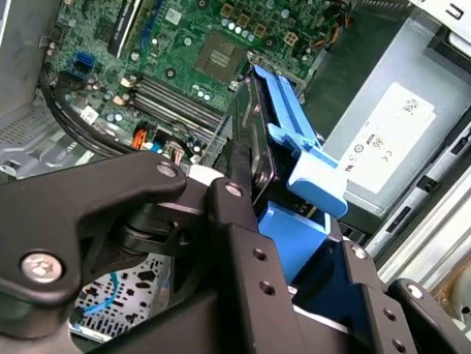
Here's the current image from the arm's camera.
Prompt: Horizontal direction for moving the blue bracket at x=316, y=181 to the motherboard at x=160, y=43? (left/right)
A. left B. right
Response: A

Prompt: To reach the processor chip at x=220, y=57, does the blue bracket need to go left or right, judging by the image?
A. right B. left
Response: B

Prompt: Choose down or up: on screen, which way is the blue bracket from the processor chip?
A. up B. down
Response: B

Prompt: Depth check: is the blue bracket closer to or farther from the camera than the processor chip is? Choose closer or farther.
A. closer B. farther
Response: A

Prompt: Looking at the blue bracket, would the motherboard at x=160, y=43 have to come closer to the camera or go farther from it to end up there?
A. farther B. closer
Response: B

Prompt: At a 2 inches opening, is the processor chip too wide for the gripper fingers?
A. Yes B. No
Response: B

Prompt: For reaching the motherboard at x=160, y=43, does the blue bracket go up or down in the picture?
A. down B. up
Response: B

